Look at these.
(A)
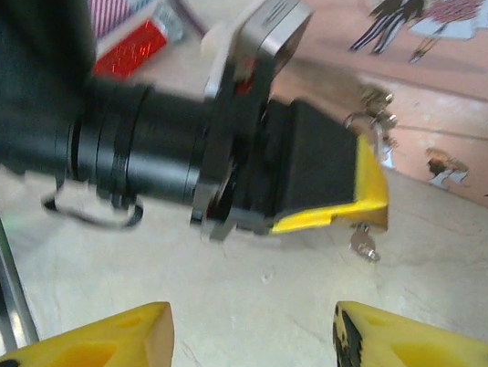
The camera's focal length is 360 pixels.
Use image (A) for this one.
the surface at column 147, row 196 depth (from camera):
17 centimeters
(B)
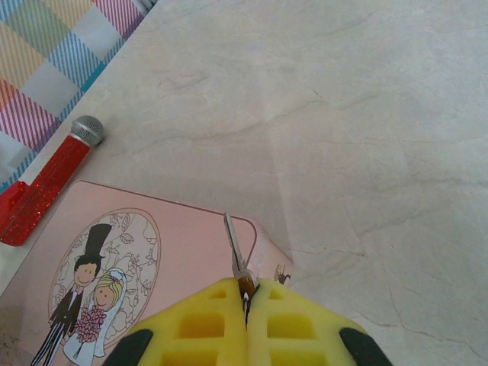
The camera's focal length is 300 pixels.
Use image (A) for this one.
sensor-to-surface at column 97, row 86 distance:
16 centimeters
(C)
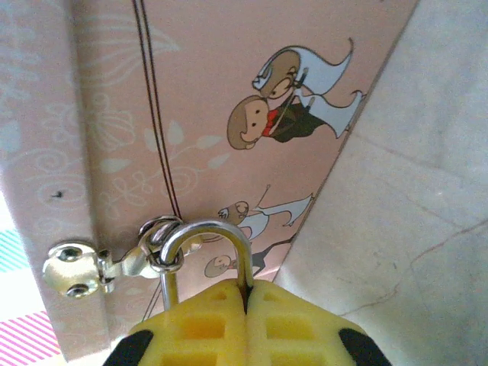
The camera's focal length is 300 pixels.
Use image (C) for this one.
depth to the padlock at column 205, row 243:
9 centimeters
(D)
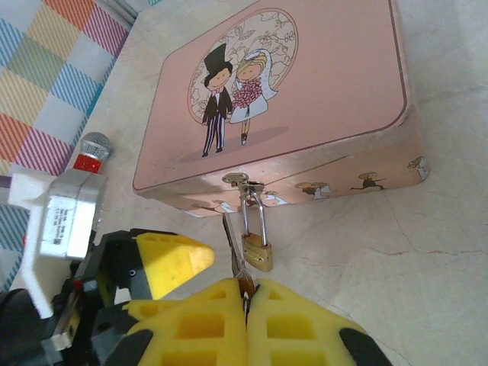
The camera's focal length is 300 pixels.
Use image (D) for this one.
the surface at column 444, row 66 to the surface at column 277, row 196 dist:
17 centimeters
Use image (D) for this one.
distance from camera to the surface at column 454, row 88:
23 centimeters
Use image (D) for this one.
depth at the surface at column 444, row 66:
24 centimeters
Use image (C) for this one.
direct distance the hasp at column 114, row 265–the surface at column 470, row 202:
9 centimeters
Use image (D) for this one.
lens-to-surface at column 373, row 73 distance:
18 centimeters
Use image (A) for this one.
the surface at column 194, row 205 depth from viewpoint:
15 centimeters
